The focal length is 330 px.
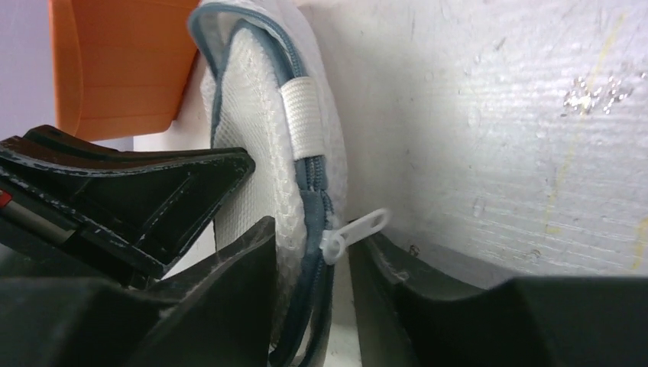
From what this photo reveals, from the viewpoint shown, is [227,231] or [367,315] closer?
[367,315]

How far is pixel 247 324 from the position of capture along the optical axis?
0.091m

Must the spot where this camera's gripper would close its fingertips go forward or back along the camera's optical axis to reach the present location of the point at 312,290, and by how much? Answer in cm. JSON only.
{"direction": "back", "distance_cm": 2.7}

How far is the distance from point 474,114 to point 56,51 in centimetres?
25.3

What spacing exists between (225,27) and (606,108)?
152 millimetres

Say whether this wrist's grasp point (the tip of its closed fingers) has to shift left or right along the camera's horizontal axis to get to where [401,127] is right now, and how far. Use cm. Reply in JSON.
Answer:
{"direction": "right", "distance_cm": 3.5}

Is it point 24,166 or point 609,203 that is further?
point 24,166

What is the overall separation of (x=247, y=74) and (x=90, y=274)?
12.7cm

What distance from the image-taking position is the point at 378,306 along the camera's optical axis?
0.091m

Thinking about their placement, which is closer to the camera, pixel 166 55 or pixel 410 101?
pixel 410 101

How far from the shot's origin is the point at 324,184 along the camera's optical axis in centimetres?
12.4

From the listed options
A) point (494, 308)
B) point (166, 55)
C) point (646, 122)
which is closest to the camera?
point (494, 308)

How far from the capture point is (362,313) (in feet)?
0.411

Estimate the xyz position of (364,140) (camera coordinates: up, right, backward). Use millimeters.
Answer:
(19, 20, -150)

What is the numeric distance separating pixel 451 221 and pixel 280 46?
3.71 inches

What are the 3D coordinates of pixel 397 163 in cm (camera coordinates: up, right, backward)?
(0.8, 3.1, -13.6)

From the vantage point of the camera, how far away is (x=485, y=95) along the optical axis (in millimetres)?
107

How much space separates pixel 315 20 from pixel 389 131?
3.16 inches

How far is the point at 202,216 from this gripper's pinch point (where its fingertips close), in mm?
82

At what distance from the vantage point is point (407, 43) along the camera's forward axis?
130 mm

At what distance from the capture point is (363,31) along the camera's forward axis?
0.148m

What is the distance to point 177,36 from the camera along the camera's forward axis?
27.2 cm

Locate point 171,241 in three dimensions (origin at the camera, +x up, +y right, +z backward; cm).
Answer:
(-3.3, -8.6, -18.9)

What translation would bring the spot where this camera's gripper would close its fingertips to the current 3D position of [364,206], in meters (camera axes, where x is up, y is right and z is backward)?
(0.007, 0.022, -0.003)

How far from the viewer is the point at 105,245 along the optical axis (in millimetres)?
170

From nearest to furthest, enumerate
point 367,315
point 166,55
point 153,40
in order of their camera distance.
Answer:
point 367,315 → point 153,40 → point 166,55
